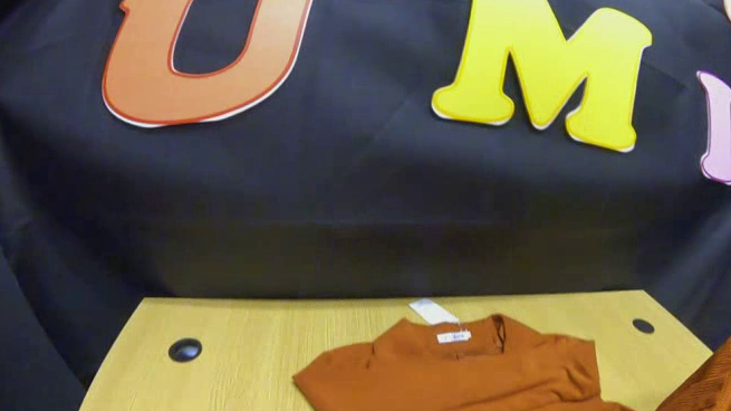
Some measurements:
Q1. Report the depth value at the spot at (403, 47).
[A] 0.43 meters [B] 0.23 meters
A1. [A]

Q2. Distance of the spot at (193, 85) from the lens?
[A] 0.76 meters [B] 0.41 meters
A2. [B]

Q3. Please report the distance between the lens and the spot at (318, 357).
[A] 0.25 meters [B] 0.41 meters
A3. [B]

Q4. If I drew a straight line from the spot at (403, 47) to the spot at (440, 173), how long would it be?
[A] 0.20 meters [B] 0.32 meters
A4. [A]

Q5. Give me the range from the camera to the spot at (296, 308).
[A] 0.55 meters [B] 0.28 meters
A5. [A]

Q6. Where along the depth axis is the spot at (440, 173), counting from the camera?
[A] 0.48 meters [B] 1.11 meters [C] 0.73 meters [D] 1.70 meters
A6. [A]

Q7. Estimate how far from the lens the spot at (585, 149) is.
[A] 1.42 meters [B] 0.98 meters [C] 0.47 meters [D] 0.68 meters
A7. [C]

Q8. The spot at (479, 218) — depth?
[A] 0.52 meters [B] 0.28 meters
A8. [A]

